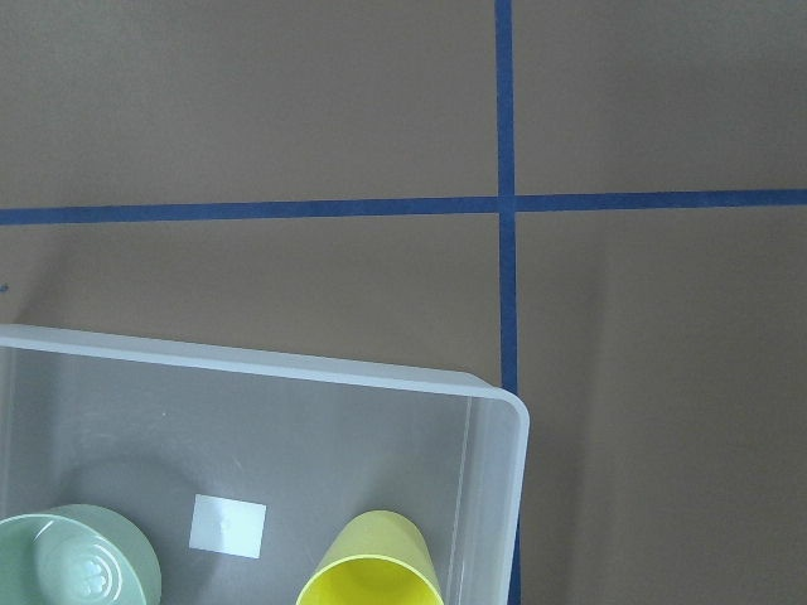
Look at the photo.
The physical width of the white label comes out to 1.8 inches.
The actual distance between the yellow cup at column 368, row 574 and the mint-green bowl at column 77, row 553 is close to 7.3 inches.
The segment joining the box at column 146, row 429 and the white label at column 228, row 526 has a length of 3.1 inches.
